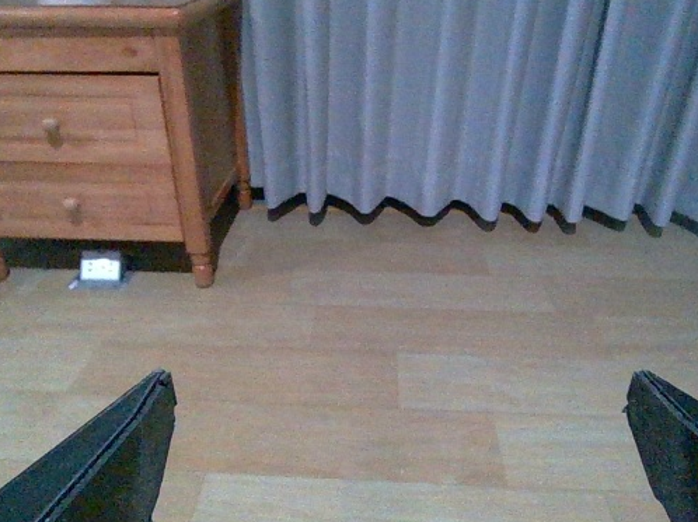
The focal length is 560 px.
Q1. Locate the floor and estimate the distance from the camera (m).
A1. column 366, row 388, 0.86 m

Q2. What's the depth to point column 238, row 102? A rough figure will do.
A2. 1.20 m

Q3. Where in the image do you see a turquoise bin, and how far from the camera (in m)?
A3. turquoise bin not visible

